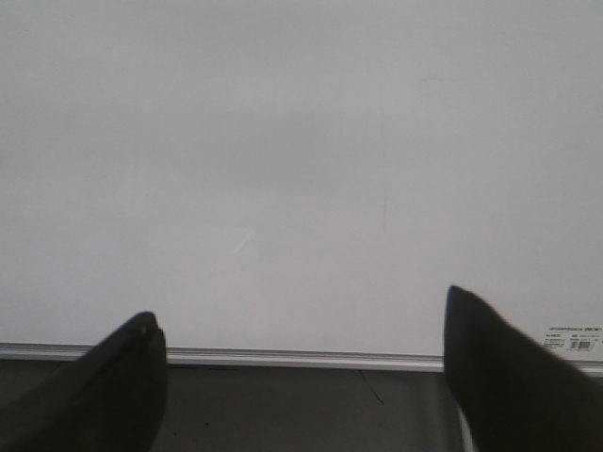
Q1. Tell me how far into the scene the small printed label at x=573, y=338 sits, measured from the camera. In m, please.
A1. The small printed label at x=573, y=338 sits about 0.420 metres away.

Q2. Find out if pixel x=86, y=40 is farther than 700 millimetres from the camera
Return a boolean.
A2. false

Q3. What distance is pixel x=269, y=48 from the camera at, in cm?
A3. About 30.6 centimetres from the camera.

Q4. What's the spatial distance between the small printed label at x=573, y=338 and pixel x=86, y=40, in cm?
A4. Best guess: 46.0 centimetres.

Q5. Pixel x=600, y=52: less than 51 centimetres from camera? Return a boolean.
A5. true

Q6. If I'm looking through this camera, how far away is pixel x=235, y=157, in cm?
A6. Its depth is about 34.0 centimetres.

